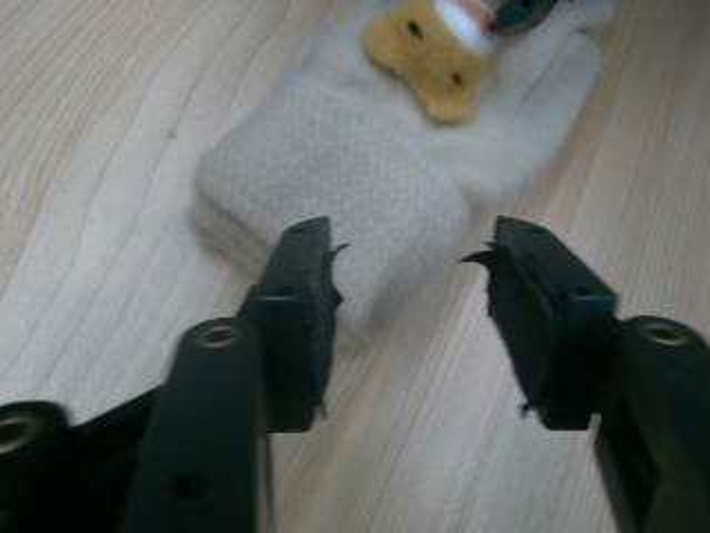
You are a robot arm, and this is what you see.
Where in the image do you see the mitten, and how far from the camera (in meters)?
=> (389, 167), 0.13 meters
